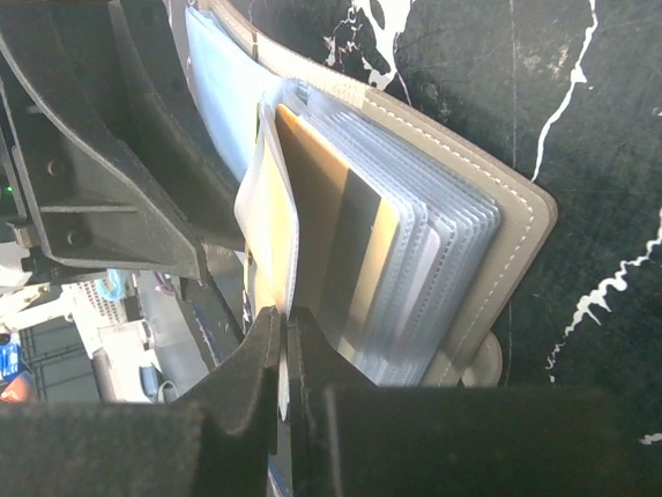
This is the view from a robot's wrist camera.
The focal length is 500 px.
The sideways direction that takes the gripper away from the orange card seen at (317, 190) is left.
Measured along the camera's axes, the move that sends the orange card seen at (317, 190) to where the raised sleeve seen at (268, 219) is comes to 13 millimeters left, 7 millimeters down and 5 millimeters forward.
